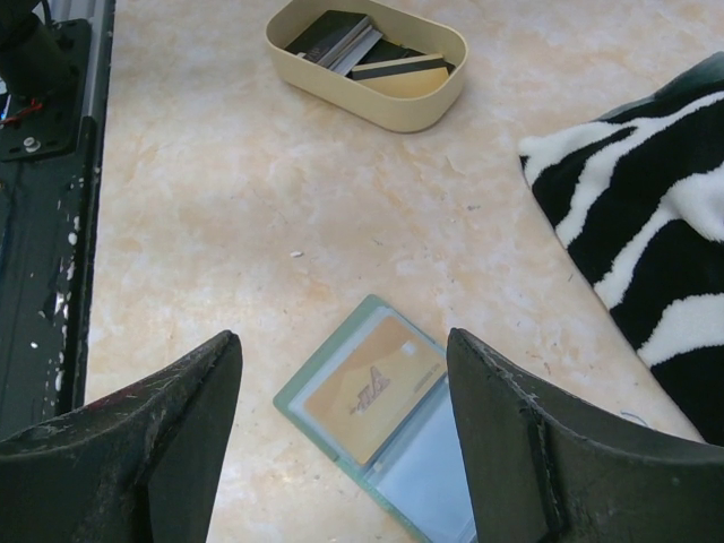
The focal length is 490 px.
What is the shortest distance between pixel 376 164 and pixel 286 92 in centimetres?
12.9

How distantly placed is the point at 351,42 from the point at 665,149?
287mm

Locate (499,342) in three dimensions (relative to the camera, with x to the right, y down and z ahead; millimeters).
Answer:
(95, 49, 339)

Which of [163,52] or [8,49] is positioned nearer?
[8,49]

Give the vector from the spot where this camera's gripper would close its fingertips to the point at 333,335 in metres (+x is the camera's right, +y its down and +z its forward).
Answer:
(-0.015, 0.023, 0.194)

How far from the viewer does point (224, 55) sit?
50.8cm

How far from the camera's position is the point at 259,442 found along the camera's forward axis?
0.32 m

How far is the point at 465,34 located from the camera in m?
0.49

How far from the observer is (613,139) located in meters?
0.36

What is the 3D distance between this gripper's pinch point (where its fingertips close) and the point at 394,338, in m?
0.19

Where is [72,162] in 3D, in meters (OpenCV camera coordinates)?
(-0.268, -0.101, 0.448)

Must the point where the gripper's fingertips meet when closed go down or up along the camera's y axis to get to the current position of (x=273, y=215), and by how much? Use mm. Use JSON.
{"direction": "up", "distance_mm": 68}

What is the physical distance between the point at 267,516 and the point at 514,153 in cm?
33.5

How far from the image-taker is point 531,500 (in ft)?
0.27

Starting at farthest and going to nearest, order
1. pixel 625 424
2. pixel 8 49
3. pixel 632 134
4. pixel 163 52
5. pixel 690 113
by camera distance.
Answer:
pixel 163 52 → pixel 8 49 → pixel 632 134 → pixel 690 113 → pixel 625 424

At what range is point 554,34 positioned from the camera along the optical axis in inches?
18.99

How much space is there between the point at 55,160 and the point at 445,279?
37.4 cm

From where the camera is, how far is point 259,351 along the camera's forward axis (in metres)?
0.35

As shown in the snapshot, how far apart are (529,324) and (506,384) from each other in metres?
0.26

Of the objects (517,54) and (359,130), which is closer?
(359,130)

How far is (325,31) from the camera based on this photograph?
0.48m

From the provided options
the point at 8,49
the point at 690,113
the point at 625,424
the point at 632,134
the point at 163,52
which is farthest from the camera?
the point at 163,52

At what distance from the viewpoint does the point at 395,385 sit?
319 mm

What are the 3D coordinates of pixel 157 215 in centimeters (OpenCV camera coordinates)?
(-17.5, -4.8, 41.5)

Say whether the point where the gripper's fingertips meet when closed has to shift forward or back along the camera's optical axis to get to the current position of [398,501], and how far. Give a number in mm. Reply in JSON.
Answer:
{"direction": "forward", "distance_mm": 139}

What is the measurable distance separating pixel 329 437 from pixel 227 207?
0.21 meters

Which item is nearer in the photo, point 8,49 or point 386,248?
point 386,248
